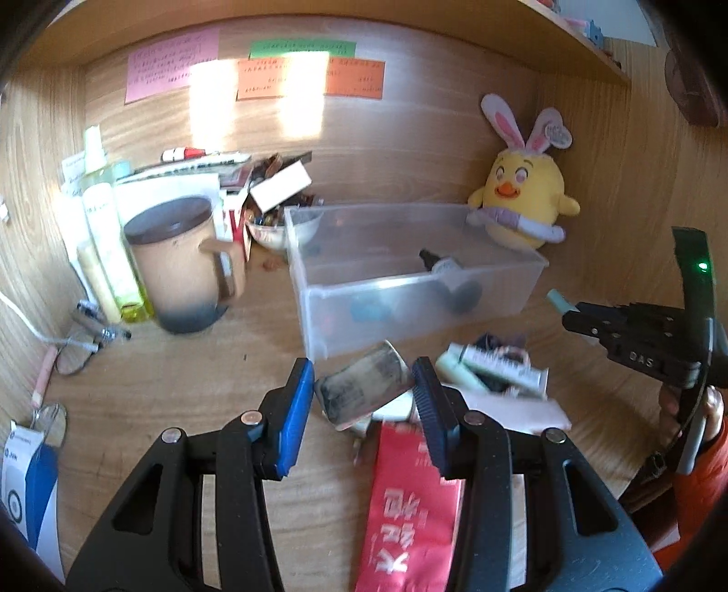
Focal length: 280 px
which farther the point at (389, 462) or the point at (134, 350): the point at (134, 350)
straight-line distance the point at (134, 350) to the point at (355, 237): 11.4 in
larger camera distance the point at (572, 303) or the point at (182, 121): the point at (572, 303)
direct distance the point at (182, 121)–the point at (466, 197): 19.6 in
